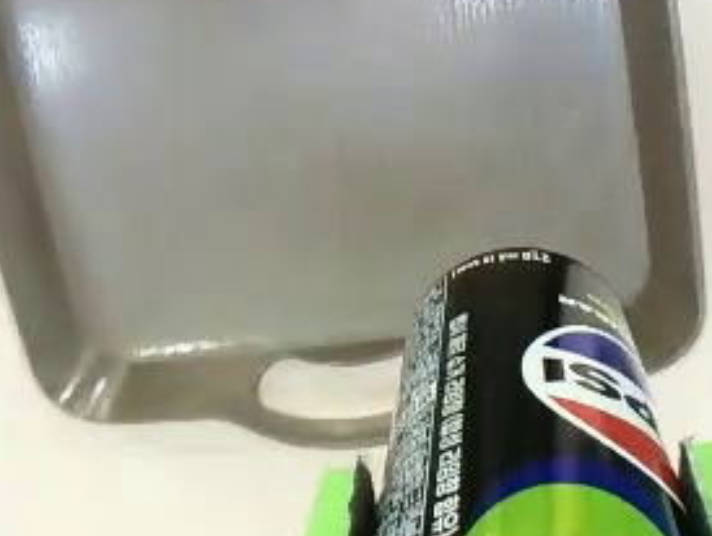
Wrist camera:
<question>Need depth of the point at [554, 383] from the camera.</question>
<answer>Approx. 0.146 metres.</answer>
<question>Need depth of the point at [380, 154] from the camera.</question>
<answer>Approx. 0.363 metres.</answer>
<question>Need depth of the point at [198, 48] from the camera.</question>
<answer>Approx. 0.363 metres.</answer>
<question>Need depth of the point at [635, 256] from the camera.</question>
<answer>Approx. 0.356 metres.</answer>
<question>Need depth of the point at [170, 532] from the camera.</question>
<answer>Approx. 0.463 metres.</answer>
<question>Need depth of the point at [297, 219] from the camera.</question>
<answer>Approx. 0.380 metres.</answer>
